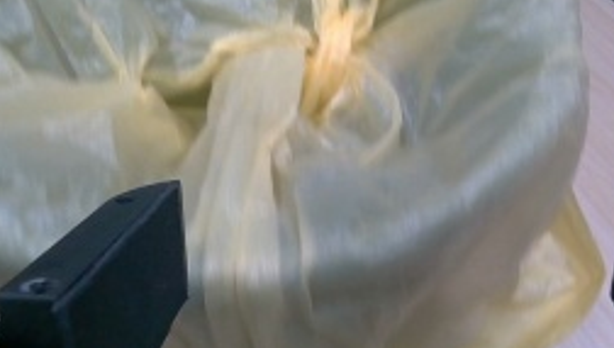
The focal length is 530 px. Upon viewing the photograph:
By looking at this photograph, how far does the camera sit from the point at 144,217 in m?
0.081

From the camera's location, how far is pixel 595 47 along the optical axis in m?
0.478

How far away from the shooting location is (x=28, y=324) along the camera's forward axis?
0.062 metres

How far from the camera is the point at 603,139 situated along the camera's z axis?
0.406 meters

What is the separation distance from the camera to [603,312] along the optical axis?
12.53 inches

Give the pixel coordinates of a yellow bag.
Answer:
(235, 120)

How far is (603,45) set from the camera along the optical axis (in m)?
0.480

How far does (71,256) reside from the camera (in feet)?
0.233

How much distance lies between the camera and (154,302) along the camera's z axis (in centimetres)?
8.5
